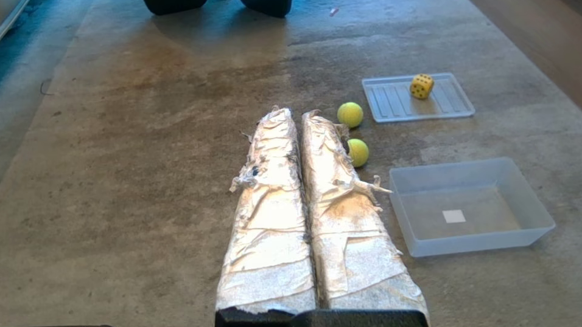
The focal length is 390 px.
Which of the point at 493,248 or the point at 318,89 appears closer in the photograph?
the point at 493,248

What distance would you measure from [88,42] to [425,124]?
1218 millimetres

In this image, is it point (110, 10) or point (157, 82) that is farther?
point (110, 10)

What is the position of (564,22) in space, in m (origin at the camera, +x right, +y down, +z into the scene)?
(0.945, -0.491, 1.399)

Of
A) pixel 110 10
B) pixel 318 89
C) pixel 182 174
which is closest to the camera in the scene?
pixel 182 174

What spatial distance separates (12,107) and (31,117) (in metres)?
0.11

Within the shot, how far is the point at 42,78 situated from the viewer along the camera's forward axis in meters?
1.25

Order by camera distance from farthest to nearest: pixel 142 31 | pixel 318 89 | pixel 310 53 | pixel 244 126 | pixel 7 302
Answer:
pixel 142 31, pixel 310 53, pixel 318 89, pixel 244 126, pixel 7 302

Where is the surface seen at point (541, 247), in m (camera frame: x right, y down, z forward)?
(0.496, 0.167, 0.817)

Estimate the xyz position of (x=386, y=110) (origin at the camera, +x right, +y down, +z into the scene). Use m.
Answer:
(0.260, -0.147, 1.094)

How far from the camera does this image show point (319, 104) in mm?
1118

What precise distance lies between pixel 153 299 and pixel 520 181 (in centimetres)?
78.1

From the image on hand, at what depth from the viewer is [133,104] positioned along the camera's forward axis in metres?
1.15

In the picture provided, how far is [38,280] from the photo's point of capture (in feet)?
2.57

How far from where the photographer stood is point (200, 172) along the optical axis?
3.163 feet

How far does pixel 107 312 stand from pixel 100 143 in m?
0.49

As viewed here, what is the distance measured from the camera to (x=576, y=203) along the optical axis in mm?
887

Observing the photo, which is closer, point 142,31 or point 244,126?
point 244,126

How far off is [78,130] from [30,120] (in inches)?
7.30

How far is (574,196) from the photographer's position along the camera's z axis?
35.40 inches

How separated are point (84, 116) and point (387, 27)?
3.444ft

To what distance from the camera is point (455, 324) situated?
28.45 inches

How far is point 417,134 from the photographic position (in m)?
1.03
